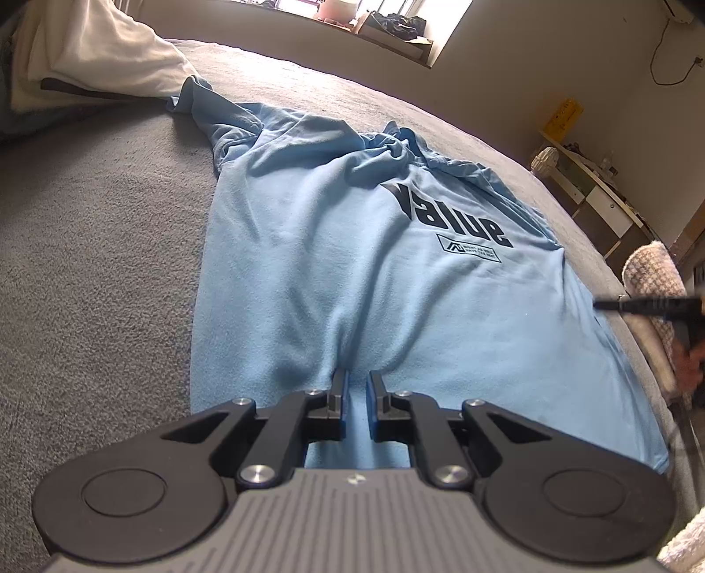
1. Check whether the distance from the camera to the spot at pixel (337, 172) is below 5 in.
No
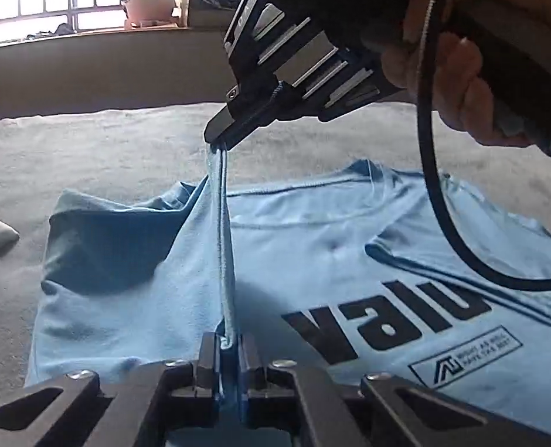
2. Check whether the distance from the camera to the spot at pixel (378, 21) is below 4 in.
No
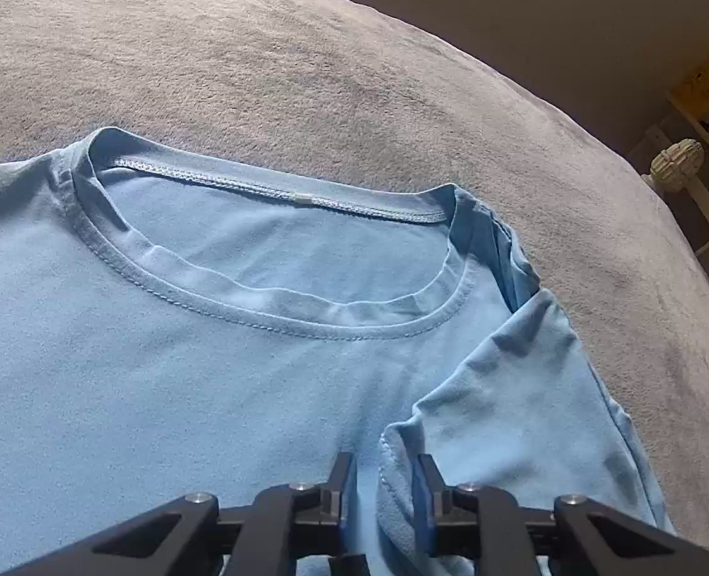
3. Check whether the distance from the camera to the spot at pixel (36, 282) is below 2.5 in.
No
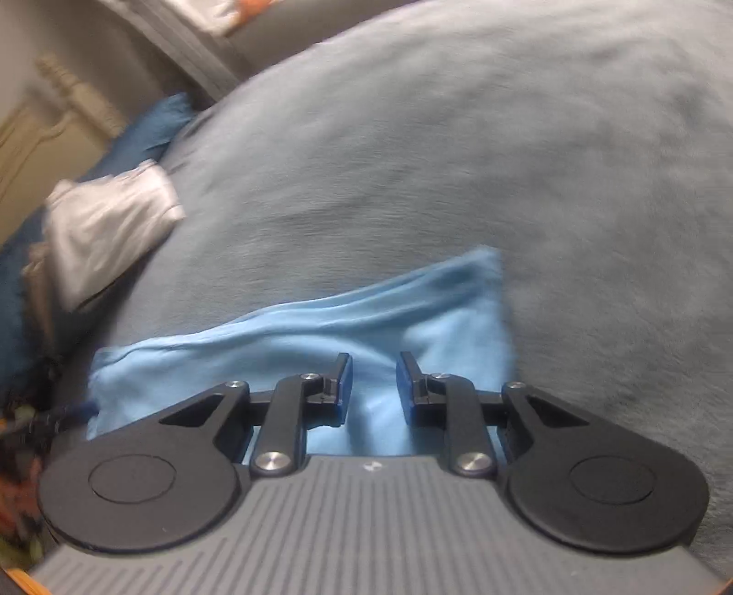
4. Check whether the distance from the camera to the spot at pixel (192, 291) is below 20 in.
Yes
